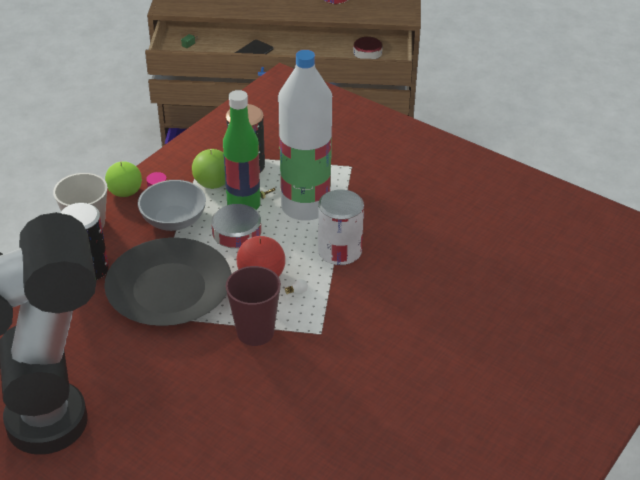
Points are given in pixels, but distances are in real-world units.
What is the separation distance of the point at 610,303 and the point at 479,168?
392 millimetres

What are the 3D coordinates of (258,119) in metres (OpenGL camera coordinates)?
(-0.109, 0.213, -1.926)

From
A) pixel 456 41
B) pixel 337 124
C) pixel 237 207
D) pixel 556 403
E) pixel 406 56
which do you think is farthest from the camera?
pixel 456 41

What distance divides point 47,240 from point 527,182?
0.970 metres

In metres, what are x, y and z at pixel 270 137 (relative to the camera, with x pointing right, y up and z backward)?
(-0.095, 0.197, -2.089)

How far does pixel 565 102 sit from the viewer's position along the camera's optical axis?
3746 millimetres

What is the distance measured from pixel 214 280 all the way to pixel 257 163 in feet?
0.742

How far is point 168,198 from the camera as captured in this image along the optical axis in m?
1.930

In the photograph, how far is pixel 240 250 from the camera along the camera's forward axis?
1.760 meters

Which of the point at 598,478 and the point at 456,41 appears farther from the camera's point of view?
the point at 456,41

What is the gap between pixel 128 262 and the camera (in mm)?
1802

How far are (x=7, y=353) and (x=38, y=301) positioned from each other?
157 mm

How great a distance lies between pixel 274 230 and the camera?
6.194 feet

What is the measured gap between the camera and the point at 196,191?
1915 millimetres

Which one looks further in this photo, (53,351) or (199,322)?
(199,322)

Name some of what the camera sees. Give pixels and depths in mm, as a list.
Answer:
- can (235, 225): 1844 mm
- bottle (304, 139): 1790 mm

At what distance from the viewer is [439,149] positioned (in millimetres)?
2064

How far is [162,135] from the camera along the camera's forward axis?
3.479 m
